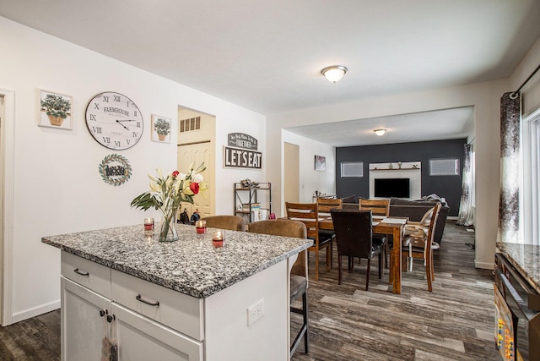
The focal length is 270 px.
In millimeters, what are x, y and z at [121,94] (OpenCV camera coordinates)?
(-1743, -1013, 3189)

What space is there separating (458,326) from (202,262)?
7.65 feet

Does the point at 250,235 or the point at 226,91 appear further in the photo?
the point at 226,91

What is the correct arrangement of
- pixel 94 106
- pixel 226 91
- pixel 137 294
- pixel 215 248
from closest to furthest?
pixel 137 294
pixel 215 248
pixel 94 106
pixel 226 91

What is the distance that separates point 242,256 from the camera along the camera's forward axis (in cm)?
130

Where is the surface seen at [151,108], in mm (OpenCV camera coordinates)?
(-1538, -931, 3516)

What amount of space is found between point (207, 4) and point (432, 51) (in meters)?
2.39

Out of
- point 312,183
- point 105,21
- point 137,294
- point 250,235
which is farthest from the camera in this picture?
point 312,183

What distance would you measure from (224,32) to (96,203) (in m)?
2.21

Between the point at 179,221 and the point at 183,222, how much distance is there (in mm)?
131

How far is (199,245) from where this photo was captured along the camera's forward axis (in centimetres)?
156

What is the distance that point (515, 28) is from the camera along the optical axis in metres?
2.49

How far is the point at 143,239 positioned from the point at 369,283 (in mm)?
2666

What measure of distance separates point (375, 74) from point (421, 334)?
298 centimetres

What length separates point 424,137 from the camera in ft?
27.0

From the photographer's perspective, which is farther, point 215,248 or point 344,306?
point 344,306

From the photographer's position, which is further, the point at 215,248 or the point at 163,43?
the point at 163,43

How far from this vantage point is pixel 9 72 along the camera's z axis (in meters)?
2.37

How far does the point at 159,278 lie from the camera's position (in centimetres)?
102

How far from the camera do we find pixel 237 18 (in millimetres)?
2359

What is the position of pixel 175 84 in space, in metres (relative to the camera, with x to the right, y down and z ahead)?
(-1.34, -1.37, 3.87)

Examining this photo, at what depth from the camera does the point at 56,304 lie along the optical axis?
2.63m

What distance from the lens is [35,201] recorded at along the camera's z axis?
8.16 ft
